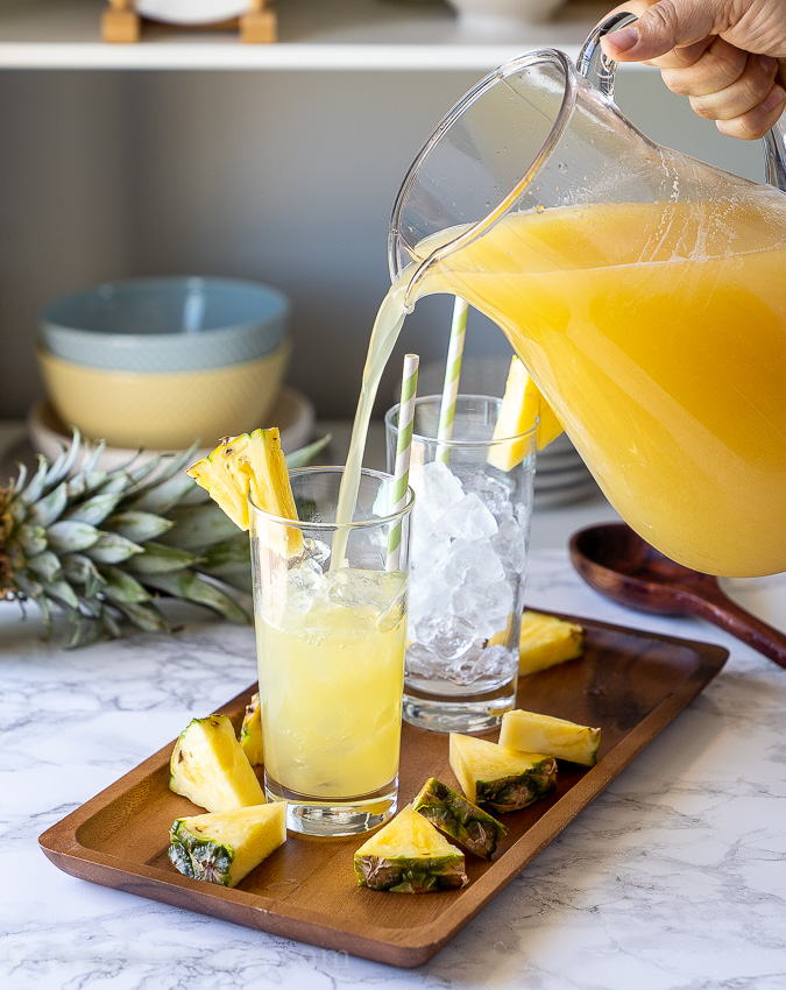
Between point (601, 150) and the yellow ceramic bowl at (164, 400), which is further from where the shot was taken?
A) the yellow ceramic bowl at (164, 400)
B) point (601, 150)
A

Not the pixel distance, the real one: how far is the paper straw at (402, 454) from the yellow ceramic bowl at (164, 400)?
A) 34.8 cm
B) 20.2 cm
A

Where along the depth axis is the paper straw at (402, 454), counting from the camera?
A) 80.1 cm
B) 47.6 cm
A

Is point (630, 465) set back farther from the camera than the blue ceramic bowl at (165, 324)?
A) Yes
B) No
B

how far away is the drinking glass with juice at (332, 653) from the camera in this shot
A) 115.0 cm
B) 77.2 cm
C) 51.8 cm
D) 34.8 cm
B

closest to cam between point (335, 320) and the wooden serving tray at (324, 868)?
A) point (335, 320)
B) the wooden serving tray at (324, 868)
B

